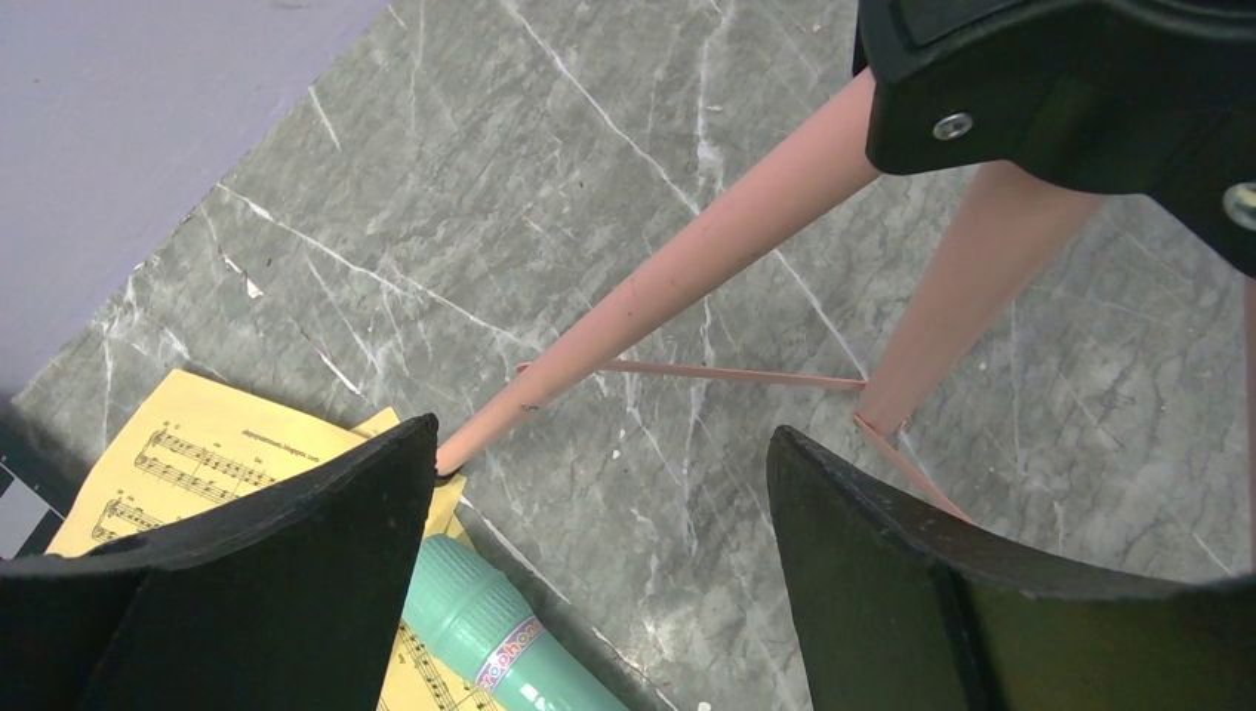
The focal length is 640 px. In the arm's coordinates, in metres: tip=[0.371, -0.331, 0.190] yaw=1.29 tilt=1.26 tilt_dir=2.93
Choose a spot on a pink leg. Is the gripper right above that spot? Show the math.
Pink leg: at (813, 171)
Where the gripper would land: (688, 521)
Error right in the picture ≈ 0.047 m
Error up in the picture ≈ 0.022 m
Picture right, in the arm's axes = (cos(yaw), sin(yaw)) = (cos(1.29), sin(1.29)) = (0.277, 0.961)
Picture up, in the arm's axes = (-sin(yaw), cos(yaw)) = (-0.961, 0.277)
Move = error right × picture right + error up × picture up = 0.047 × (0.277, 0.961) + 0.022 × (-0.961, 0.277) = (-0.008, 0.051) m
Target = tip + move = (0.371, -0.331) + (-0.008, 0.051) = (0.363, -0.280) m
Length of the move = √((-0.008)² + 0.051²) = 0.052 m
Lined up (within 0.02 m)? 0.052 ≥ 0.02, so no
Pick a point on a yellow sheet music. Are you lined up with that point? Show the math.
Yellow sheet music: at (211, 443)
Where the gripper would land: (688, 521)
Error right in the picture ≈ -0.264 m
Error up in the picture ≈ 0.042 m
Picture right, in the arm's axes = (cos(yaw), sin(yaw)) = (cos(1.29), sin(1.29)) = (0.277, 0.961)
Picture up, in the arm's axes = (-sin(yaw), cos(yaw)) = (-0.961, 0.277)
Move = error right × picture right + error up × picture up = -0.264 × (0.277, 0.961) + 0.042 × (-0.961, 0.277) = (-0.113, -0.242) m
Target = tip + move = (0.371, -0.331) + (-0.113, -0.242) = (0.258, -0.573) m
Length of the move = √((-0.113)² + (-0.242)²) = 0.267 m
Lined up (within 0.02 m)? 0.267 ≥ 0.02, so no
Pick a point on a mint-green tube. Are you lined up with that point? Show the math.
Mint-green tube: at (468, 615)
Where the gripper would land: (688, 521)
Error right in the picture ≈ -0.092 m
Error up in the picture ≈ -0.043 m
Picture right, in the arm's axes = (cos(yaw), sin(yaw)) = (cos(1.29), sin(1.29)) = (0.277, 0.961)
Picture up, in the arm's axes = (-sin(yaw), cos(yaw)) = (-0.961, 0.277)
Move = error right × picture right + error up × picture up = -0.092 × (0.277, 0.961) + (-0.043) × (-0.961, 0.277) = (0.016, -0.100) m
Target = tip + move = (0.371, -0.331) + (0.016, -0.100) = (0.387, -0.431) m
Length of the move = √(0.016² + (-0.100)²) = 0.101 m
Lined up (within 0.02 m)? 0.101 ≥ 0.02, so no
